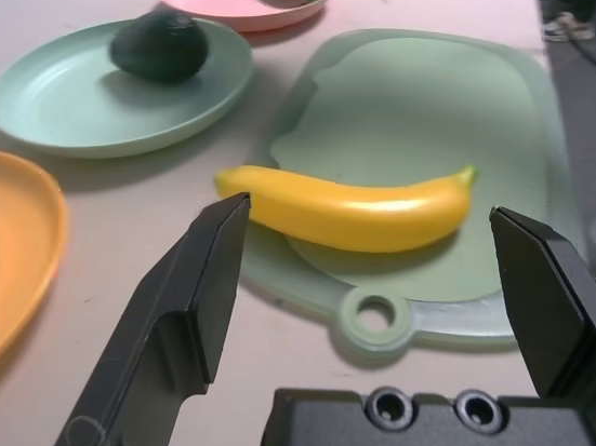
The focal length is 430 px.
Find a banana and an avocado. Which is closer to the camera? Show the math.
Banana: at (336, 215), depth ~ 21.3 cm
Avocado: at (160, 48), depth ~ 32.7 cm
Depths: 21.3 < 32.7
Closer to the camera: banana
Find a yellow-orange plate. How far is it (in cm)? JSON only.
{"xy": [28, 217], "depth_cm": 25.3}
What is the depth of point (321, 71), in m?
0.376
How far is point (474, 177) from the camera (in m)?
0.244
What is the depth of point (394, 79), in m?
0.363
